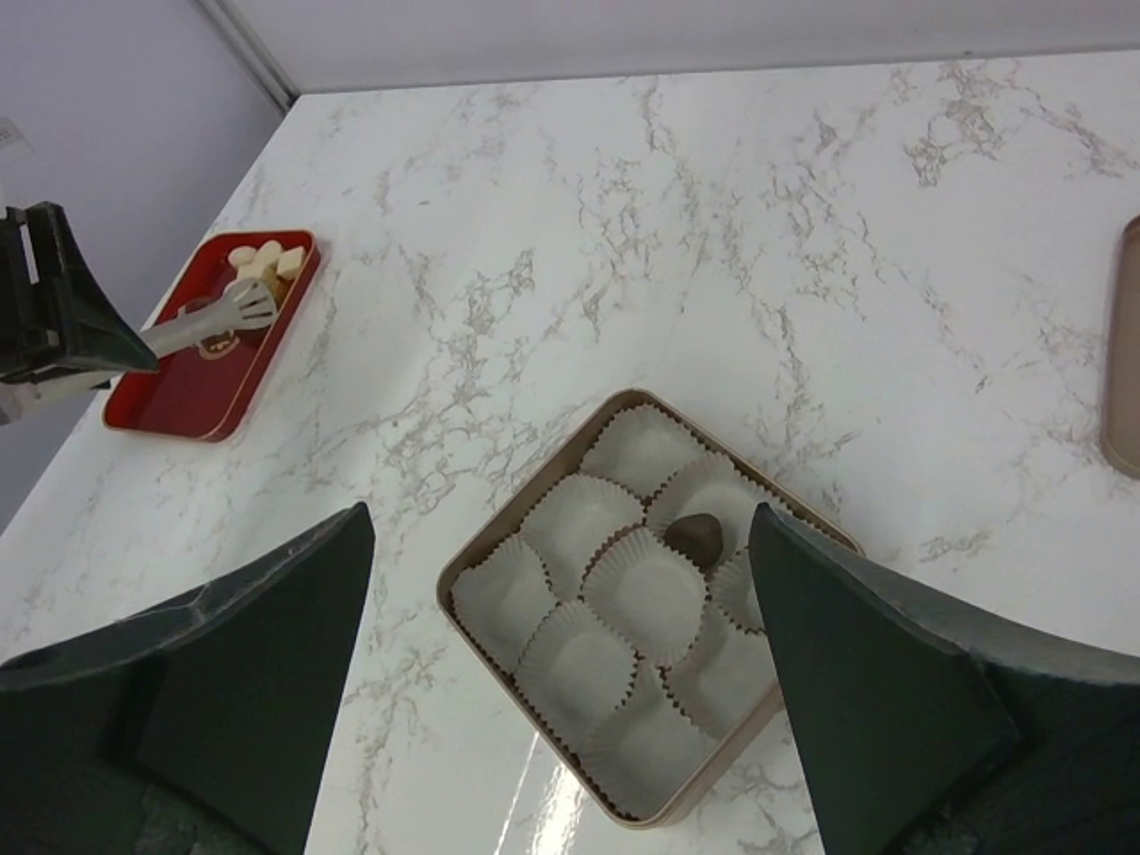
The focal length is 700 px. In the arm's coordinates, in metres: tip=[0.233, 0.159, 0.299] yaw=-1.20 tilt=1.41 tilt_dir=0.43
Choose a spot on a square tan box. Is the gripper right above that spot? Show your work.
Square tan box: pixel (563, 464)
Going straight down, the gripper lands at: (730, 711)
Offset right in the picture ≈ -0.085 m
Offset up in the picture ≈ 0.152 m
Picture right, in the arm's axes = (cos(yaw), sin(yaw)) = (cos(-1.20), sin(-1.20)) = (0.362, -0.932)
Picture up, in the arm's axes = (-sin(yaw), cos(yaw)) = (0.932, 0.362)
Move = offset right × picture right + offset up × picture up = -0.085 × (0.362, -0.932) + 0.152 × (0.932, 0.362) = (0.111, 0.134) m
New position = tip + move = (0.233, 0.159) + (0.111, 0.134) = (0.344, 0.293) m
Length of the move = √(0.111² + 0.134²) = 0.174 m
Lined up (within 0.02 m)? 0.174 ≥ 0.02, so no
